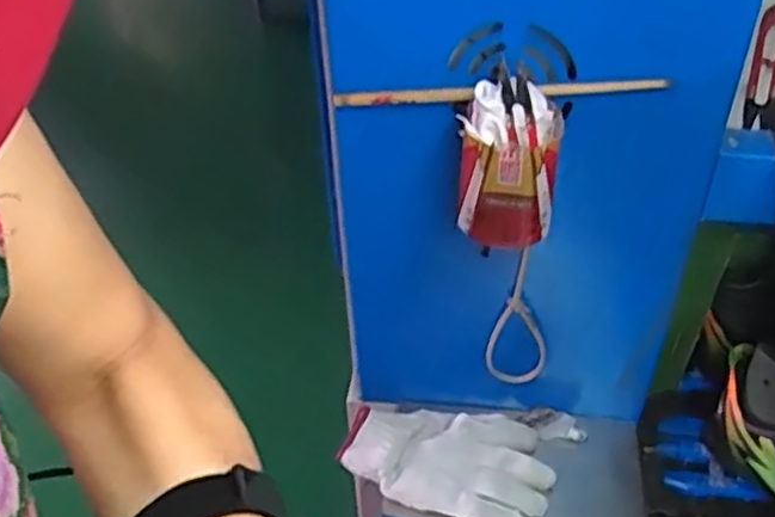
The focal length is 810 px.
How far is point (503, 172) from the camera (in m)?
0.528
